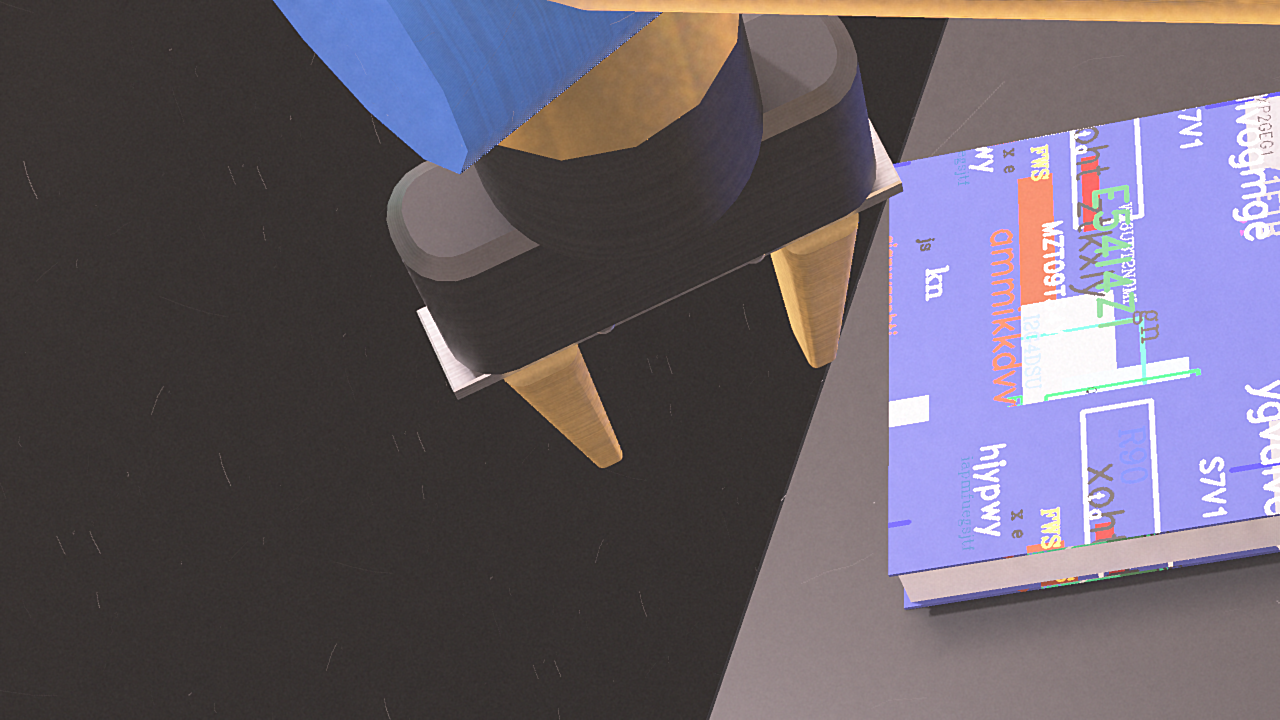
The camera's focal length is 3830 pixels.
[request] Which object lies further away from the lens, the point at [57, 650] or the point at [1137, 481]? Format: JSON
[reply] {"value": "point at [57, 650]"}
[request] Which object lies further away from the lens, the point at [924, 47] or the point at [1094, 710]? Format: JSON
[reply] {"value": "point at [924, 47]"}
[request] Which object lies further away from the lens, the point at [663, 51] or the point at [406, 154]? Format: JSON
[reply] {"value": "point at [406, 154]"}
[request] How much distance separates the camera from the point at [1177, 521]? Use inches. Round it. Format: JSON
[reply] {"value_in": 40}
[request] If I drew a straight line from the point at [663, 51] to the point at [924, 47], how long would it be? Use inches. Round it. Format: JSON
[reply] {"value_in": 59}
[request] If I drew a straight line from the point at [406, 154] to the point at [1094, 710], how long would it be? Use inches. Round it. Format: JSON
[reply] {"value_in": 26}
[request] How far apart are the point at [57, 650] and the point at [1177, 521] in real space, point to point? Use inches. Round it. Format: JSON
[reply] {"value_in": 20}
